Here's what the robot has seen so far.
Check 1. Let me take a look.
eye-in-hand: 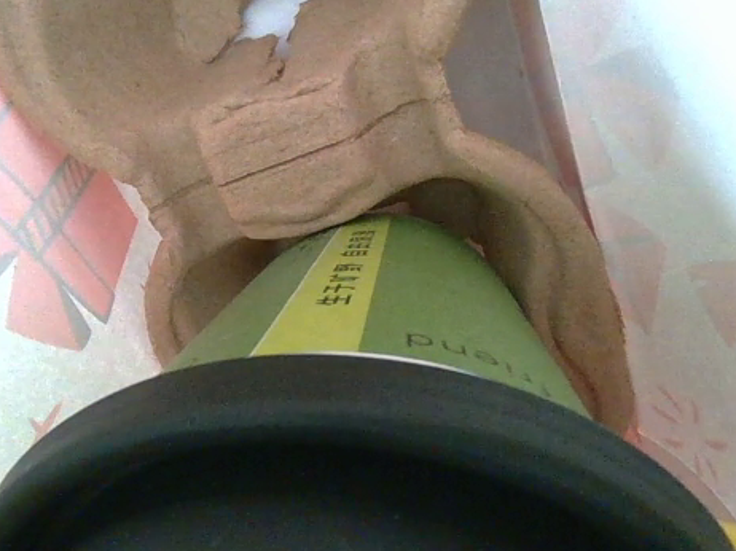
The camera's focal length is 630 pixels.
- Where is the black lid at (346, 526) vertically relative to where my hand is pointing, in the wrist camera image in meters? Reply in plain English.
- Should be 0.029 metres up.
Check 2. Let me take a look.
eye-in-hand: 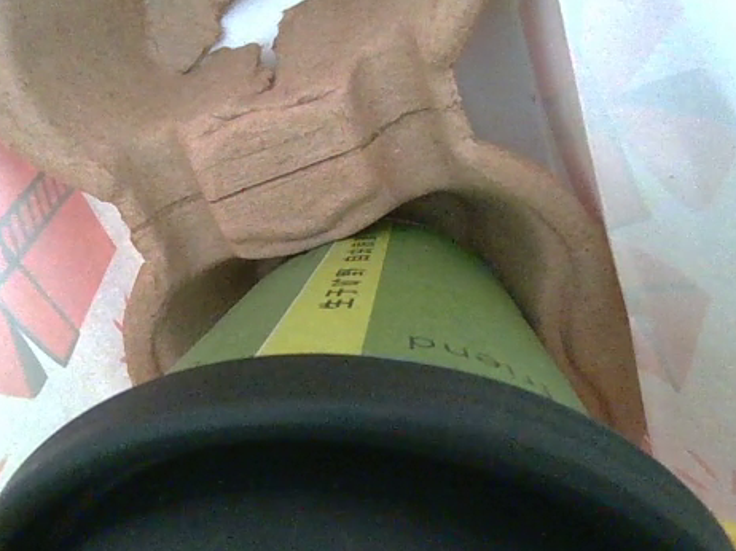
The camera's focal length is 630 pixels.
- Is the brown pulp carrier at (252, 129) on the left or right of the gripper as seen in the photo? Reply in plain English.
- The brown pulp carrier at (252, 129)? left.
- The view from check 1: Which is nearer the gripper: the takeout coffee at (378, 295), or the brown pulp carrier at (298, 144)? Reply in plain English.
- The takeout coffee is closer.
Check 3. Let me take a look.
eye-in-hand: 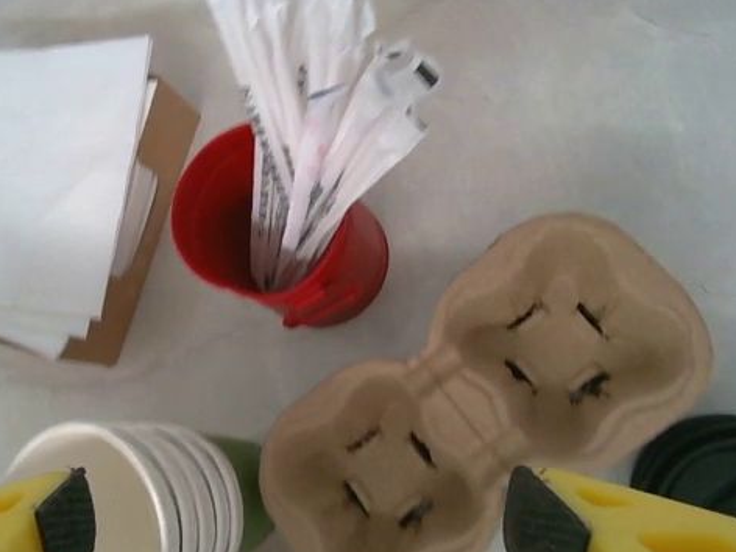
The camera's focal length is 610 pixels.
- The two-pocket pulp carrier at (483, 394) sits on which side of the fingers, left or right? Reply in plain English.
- Easy: right.
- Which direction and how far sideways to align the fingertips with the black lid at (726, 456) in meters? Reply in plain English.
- That's 0.192 metres to the right.
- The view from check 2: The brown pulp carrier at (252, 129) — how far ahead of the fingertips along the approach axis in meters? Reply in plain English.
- 0.062 metres more.
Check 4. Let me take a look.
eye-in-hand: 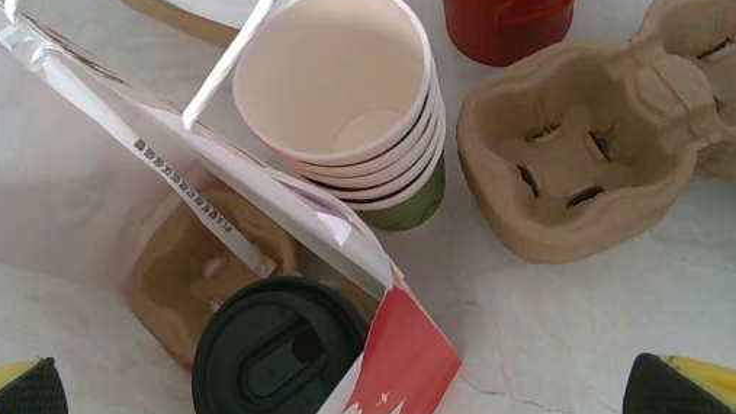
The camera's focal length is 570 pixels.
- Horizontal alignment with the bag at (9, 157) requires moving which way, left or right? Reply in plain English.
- Left, that's it.
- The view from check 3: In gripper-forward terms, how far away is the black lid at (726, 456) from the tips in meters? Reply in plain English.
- 0.138 metres forward.
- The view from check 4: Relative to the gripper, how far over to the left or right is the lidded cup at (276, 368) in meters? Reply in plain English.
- 0.028 metres to the left, more or less.
